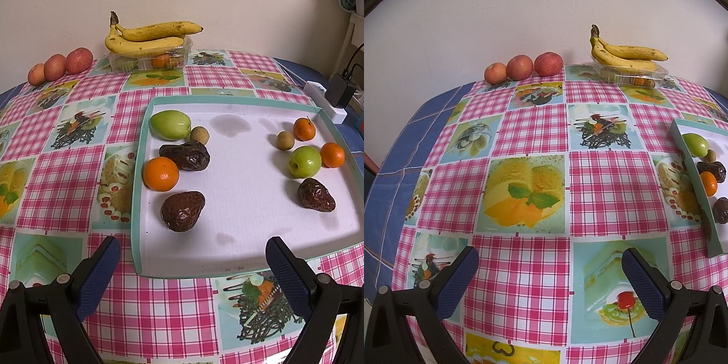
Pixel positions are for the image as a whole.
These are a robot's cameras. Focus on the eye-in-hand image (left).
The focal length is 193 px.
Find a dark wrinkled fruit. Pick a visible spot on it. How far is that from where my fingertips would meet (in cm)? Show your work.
Where the fingertips would meet: pixel (193, 238), depth ≈ 12.9 cm
Dark wrinkled fruit: pixel (185, 156), depth ≈ 19.4 cm
Forward = object depth − fingertip depth = 19.4 − 12.9 = 6.5 cm
Right of the fingertips ≈ -0.8 cm
Down from the fingertips ≈ -6.6 cm
Total distance = √(forward² + right² + down²) = √(6.5² + (-0.8)² + (-6.6)²) = 9.3 cm
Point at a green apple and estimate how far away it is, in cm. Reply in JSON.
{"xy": [304, 162], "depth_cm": 19.5}
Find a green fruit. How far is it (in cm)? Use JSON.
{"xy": [170, 125], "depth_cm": 21.8}
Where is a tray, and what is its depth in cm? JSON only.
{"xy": [250, 221], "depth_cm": 19.1}
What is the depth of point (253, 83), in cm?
33.0
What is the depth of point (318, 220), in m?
0.19
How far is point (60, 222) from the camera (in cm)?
18.4
